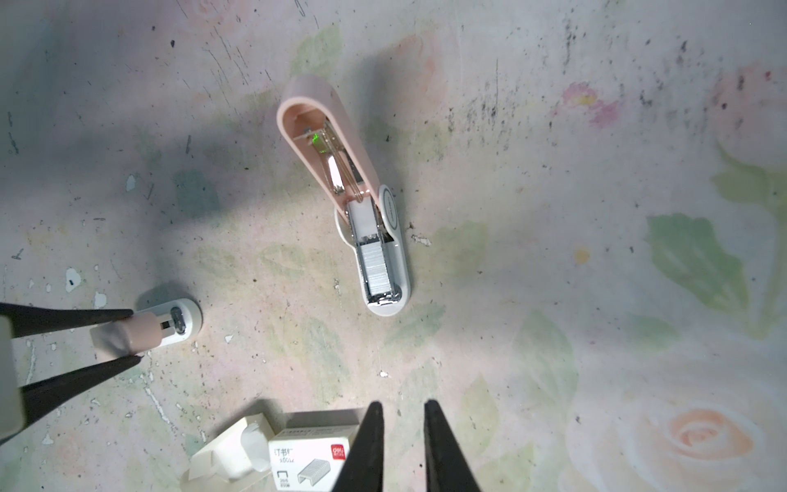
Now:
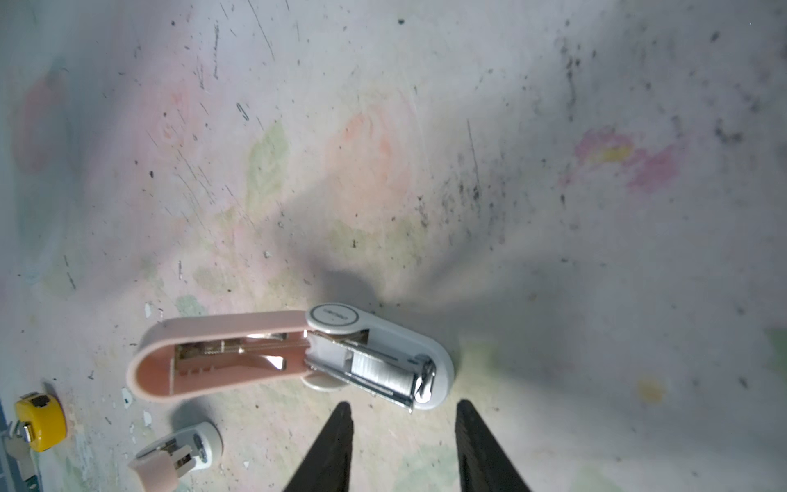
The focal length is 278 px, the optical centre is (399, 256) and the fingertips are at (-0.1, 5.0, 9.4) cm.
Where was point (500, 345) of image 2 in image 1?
[491, 223]
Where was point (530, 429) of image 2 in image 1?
[501, 286]
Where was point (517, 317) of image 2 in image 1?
[507, 204]
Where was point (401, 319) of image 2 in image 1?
[417, 201]
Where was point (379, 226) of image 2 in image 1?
[413, 126]
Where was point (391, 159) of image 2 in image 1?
[433, 76]
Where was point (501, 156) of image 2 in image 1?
[515, 89]
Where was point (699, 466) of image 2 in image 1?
[601, 303]
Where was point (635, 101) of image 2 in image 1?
[601, 70]
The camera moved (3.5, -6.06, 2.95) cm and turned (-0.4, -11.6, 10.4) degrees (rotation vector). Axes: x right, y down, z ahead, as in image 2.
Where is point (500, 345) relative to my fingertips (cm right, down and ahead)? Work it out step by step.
Match in image 1: (491, 223)
Lens distortion: small
Corrected for the turn = (491, 223) rotated by (0.4, 11.6, -10.4) degrees = (550, 195)
Disparity in y = 195 - 345 = -150 px
Pixels from centre = 195 - 256 = -61 px
Depth = (focal length * move down - pixels from centre * move ahead) / disparity = (278 * (-6.06) - (-61) * 2.95) / (-150) = (-1684.68 - (-179.95)) / (-150) = -1504.73 / (-150) = 10.0 cm
Right of the camera ≈ 3.6 cm
Down from the camera ≈ 3.0 cm
Offset = (right, down, depth) - fingertips = (3.6, 3.0, 10.0) - (-0.1, 5.0, 9.4) = (3.7, -2.0, 0.6) cm
Would closing now pinch that exact spot? maybe
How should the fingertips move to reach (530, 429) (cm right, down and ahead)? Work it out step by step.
Match in image 1: (501, 286)
Lens distortion: small
Corrected for the turn = (501, 286) rotated by (0.4, 11.6, -10.4) degrees = (575, 261)
Disparity in y = 261 - 429 = -168 px
Pixels from centre = 261 - 256 = 5 px
Depth = (focal length * move down - pixels from centre * move ahead) / disparity = (278 * (-6.06) - 5 * 2.95) / (-168) = (-1684.68 - 14.75) / (-168) = -1699.43 / (-168) = 10.1 cm
Right of the camera ≈ 4.7 cm
Down from the camera ≈ 5.9 cm
Offset = (right, down, depth) - fingertips = (4.7, 5.9, 10.1) - (-0.1, 5.0, 9.4) = (4.8, 0.9, 0.7) cm
Would closing now pinch that exact spot? maybe
